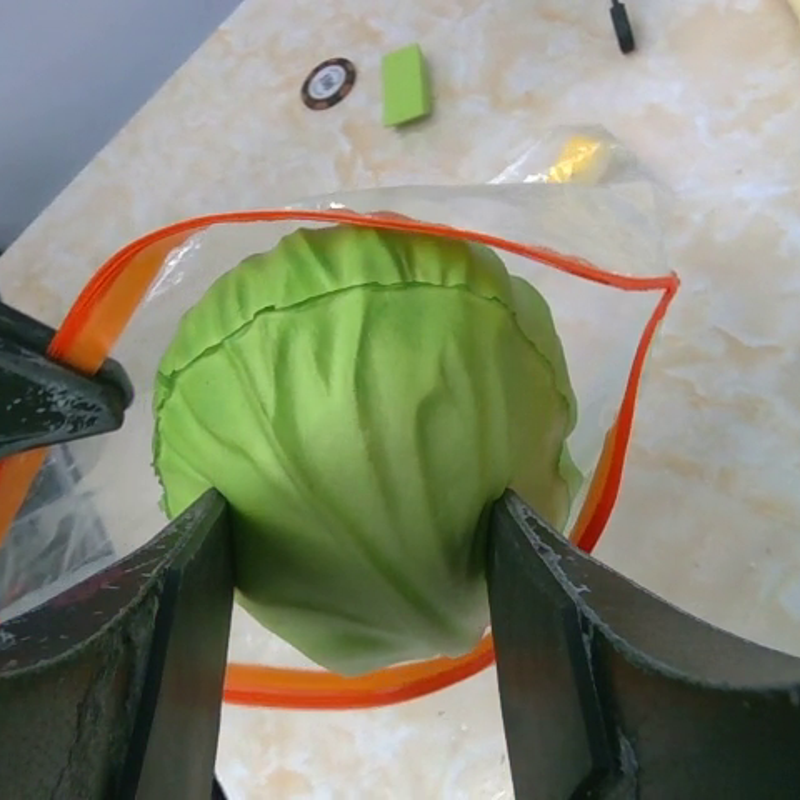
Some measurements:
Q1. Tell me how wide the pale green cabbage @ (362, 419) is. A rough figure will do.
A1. 7 cm

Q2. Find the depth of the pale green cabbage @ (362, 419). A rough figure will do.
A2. 12 cm

